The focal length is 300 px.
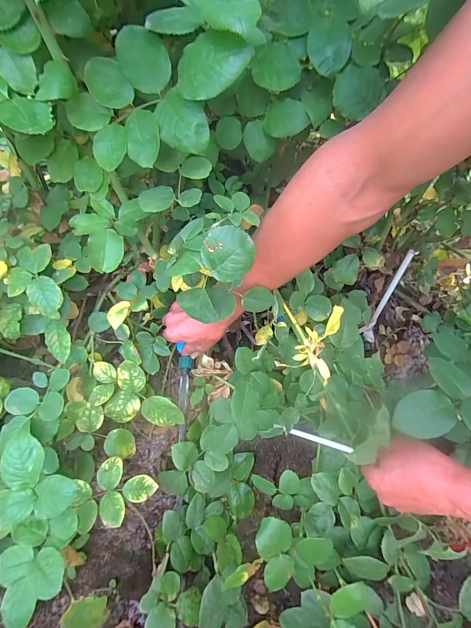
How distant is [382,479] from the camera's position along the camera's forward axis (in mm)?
326

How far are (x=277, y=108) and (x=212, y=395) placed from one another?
38.9 centimetres

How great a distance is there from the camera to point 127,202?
0.331 metres

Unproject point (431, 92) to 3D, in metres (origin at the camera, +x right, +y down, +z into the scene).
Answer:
(0.115, -0.130, 0.176)

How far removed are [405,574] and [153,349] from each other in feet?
1.422

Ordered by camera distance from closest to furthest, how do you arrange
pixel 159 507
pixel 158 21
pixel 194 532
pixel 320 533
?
pixel 158 21
pixel 320 533
pixel 194 532
pixel 159 507

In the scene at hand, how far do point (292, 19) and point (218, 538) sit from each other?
64.8 centimetres

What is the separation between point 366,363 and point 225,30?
16.20 inches

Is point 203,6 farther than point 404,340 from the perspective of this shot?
No

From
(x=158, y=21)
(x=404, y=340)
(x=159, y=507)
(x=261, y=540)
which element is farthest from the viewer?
(x=404, y=340)

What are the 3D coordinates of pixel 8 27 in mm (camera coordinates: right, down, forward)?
(-167, -211, 221)

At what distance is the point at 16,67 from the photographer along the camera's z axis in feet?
0.770

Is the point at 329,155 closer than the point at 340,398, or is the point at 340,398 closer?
the point at 329,155

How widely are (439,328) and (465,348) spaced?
0.448 ft

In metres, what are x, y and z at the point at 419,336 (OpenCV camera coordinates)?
(0.366, 0.045, 0.598)

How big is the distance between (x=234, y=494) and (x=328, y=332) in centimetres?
34.1

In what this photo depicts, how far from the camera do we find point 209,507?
0.477m

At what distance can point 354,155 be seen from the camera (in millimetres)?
227

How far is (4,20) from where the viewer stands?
219 mm

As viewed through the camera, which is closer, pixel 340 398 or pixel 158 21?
pixel 158 21

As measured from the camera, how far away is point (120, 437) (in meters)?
0.439

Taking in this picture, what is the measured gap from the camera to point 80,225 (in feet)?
1.050

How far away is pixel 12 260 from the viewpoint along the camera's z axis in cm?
36.6
